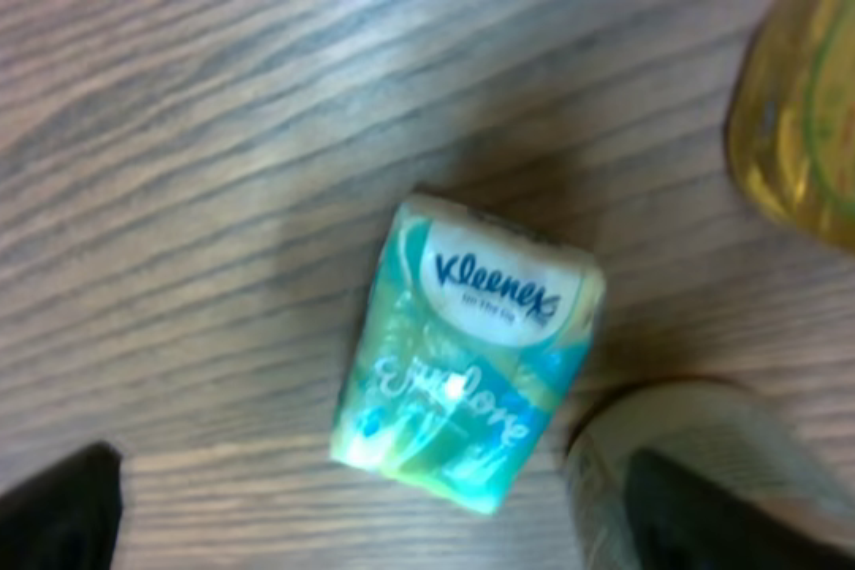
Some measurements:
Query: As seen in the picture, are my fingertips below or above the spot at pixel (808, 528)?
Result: Above
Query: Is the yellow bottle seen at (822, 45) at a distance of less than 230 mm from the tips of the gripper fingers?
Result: Yes
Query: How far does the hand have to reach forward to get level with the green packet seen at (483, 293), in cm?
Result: 3.5 cm
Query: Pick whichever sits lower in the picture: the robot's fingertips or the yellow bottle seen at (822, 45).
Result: The robot's fingertips
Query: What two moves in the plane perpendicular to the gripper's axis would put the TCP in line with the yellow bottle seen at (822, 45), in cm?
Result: 8.3 cm right / 7.2 cm up
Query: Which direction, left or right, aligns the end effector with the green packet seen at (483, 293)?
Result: Right
